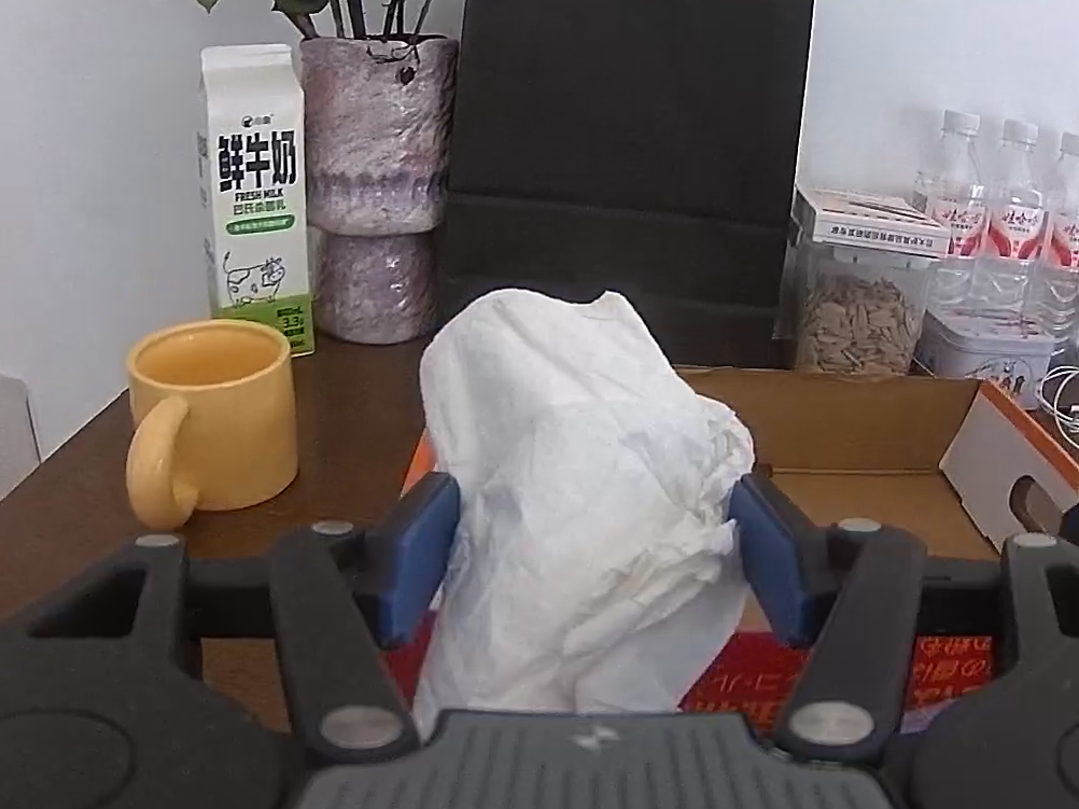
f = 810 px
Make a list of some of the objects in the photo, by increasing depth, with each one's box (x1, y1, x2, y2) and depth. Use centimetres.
- yellow mug: [126, 319, 297, 531]; 37.3 cm
- milk carton: [198, 44, 314, 354]; 52.6 cm
- flower vase: [302, 38, 457, 344]; 56.5 cm
- clear plastic food jar: [789, 191, 948, 375]; 58.2 cm
- clear plastic bottle: [969, 120, 1047, 313]; 64.4 cm
- clear plastic bottle: [913, 110, 986, 311]; 65.5 cm

